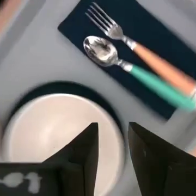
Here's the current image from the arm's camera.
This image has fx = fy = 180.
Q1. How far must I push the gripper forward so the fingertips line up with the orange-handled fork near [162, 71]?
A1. approx. 17.9 centimetres

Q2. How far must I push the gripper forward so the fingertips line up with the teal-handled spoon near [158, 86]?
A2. approx. 17.1 centimetres

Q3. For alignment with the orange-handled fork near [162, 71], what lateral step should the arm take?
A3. right: 8.9 centimetres

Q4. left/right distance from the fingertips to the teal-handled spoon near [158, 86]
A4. right: 8.2 centimetres

